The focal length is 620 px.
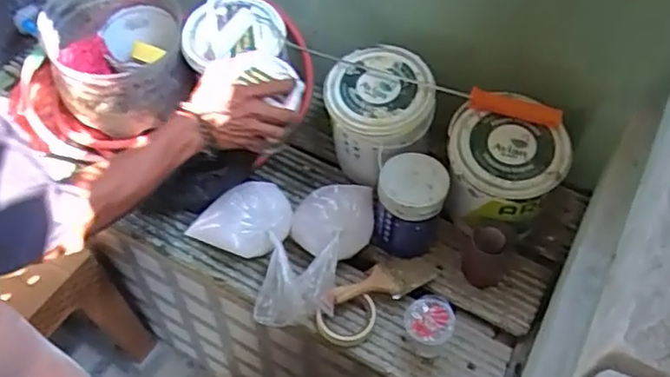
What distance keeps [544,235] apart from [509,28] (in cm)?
38.0

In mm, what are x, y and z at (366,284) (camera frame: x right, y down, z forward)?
(51, 153, 989)

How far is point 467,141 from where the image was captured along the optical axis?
0.96 metres

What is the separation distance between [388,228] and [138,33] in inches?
22.40

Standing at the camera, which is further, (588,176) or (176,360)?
(176,360)

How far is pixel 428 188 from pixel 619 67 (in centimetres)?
43.8

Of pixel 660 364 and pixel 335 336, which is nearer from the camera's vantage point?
pixel 660 364

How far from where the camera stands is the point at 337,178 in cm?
114.0

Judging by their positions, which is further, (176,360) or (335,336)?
(176,360)

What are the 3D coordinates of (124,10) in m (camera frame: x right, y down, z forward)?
(-0.384, -0.324, 1.127)

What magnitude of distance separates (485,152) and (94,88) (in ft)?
2.12

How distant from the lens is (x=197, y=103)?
798 millimetres

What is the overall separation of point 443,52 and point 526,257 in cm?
43.8

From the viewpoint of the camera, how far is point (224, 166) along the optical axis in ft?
3.35

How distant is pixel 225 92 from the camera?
0.82m

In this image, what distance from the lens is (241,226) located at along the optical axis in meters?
0.99

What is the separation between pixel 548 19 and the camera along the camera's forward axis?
3.526 feet

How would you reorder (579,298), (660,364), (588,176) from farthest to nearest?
(588,176)
(579,298)
(660,364)

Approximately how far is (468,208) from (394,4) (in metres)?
0.43

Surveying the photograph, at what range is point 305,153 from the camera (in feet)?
3.86

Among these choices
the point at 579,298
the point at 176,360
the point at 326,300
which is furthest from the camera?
the point at 176,360

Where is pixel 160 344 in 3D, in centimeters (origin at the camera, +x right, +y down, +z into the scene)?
(-42.2, 37.6, 149.3)

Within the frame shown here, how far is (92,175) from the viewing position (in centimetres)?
69.6
